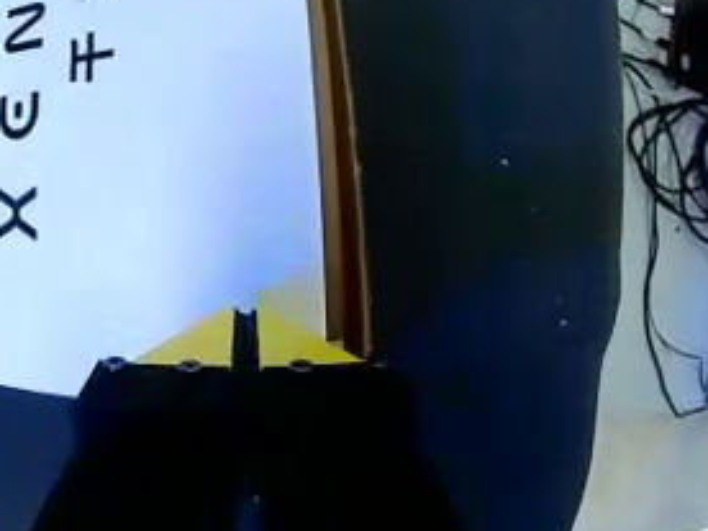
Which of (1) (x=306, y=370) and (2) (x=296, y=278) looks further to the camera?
(2) (x=296, y=278)

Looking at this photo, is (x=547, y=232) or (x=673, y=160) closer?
(x=547, y=232)

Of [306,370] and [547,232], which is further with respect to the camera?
[547,232]

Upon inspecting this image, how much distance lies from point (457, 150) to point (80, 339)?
0.12m

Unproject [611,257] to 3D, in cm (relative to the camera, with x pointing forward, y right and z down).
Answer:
(17.4, 8.9, 0.3)

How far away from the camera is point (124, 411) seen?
0.08 metres

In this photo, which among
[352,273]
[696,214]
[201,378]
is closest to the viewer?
[201,378]

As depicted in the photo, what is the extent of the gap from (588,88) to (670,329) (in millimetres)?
867

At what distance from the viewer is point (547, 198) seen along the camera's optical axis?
17.1cm

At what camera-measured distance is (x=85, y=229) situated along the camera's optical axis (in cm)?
11.4

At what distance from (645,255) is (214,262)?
900 mm

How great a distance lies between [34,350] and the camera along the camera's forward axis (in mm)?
119

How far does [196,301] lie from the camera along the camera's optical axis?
115 millimetres

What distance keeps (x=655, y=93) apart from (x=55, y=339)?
3.183ft

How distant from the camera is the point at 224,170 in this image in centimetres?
11.1

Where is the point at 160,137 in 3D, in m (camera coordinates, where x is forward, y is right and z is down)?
(0.111, -0.043, -0.028)

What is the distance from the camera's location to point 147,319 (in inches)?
4.56

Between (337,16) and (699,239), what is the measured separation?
36.39 inches

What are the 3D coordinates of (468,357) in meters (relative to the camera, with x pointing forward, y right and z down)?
(0.175, 0.038, 0.031)

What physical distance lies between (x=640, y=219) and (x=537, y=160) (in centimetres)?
79.1

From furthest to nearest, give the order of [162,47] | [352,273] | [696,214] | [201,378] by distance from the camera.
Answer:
[696,214]
[352,273]
[162,47]
[201,378]

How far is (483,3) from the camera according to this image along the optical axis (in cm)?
16.4

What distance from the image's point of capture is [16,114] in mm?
114
